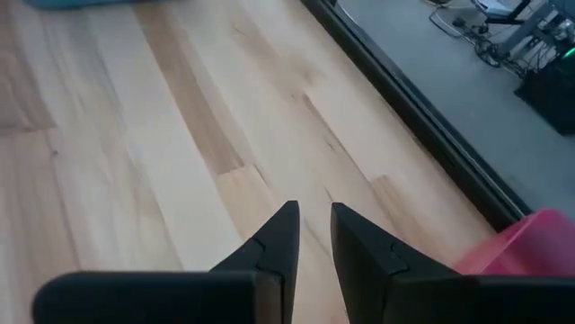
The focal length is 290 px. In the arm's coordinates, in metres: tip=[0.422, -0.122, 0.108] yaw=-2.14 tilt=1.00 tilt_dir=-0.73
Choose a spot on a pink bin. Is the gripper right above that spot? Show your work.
Pink bin: pixel (530, 250)
Spot straight below the gripper: (264, 286)
Error right in the image ~ 0.175 m
Error up in the image ~ 0.019 m
Image right, in the arm's axes = (cos(yaw), sin(yaw)) = (cos(-2.14), sin(-2.14)) = (-0.539, -0.842)
Image up, in the arm's axes = (-sin(yaw), cos(yaw)) = (0.842, -0.539)
Move = error right * image right + error up * image up = 0.175 * (-0.539, -0.842) + 0.019 * (0.842, -0.539) = (-0.078, -0.158) m
Target = tip + move = (0.422, -0.122) + (-0.078, -0.158) = (0.344, -0.280) m
Distance to move = sqrt((-0.078)**2 + (-0.158)**2) = 0.176 m
Lined up (within 0.02 m)? 0.176 >= 0.02, so no
